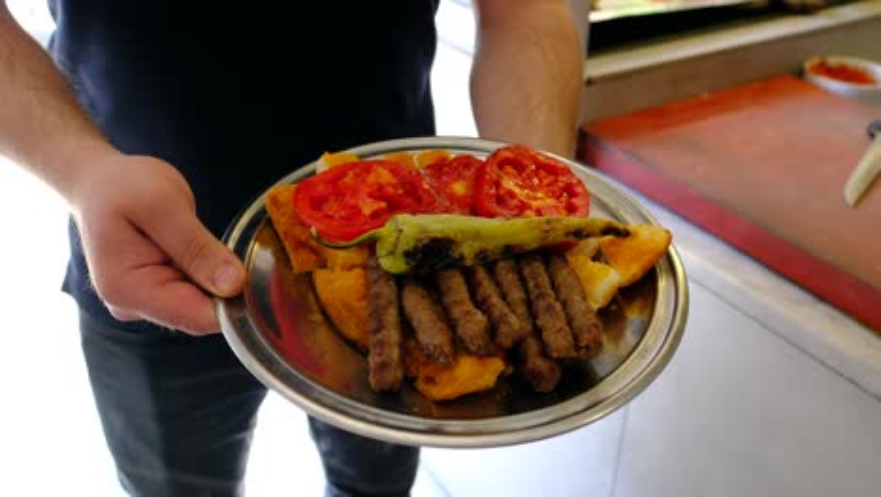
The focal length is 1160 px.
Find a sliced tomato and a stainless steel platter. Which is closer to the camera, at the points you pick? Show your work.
Sliced tomato: pixel (354, 198), depth ~ 73.0 cm
Stainless steel platter: pixel (409, 416), depth ~ 64.1 cm
Comparison: 64.1 < 73.0
Closer to the camera: stainless steel platter
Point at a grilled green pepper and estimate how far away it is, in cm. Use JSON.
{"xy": [471, 238], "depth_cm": 70.6}
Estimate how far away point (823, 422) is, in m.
0.881
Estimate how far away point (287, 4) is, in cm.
83.7
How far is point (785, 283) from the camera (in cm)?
92.6
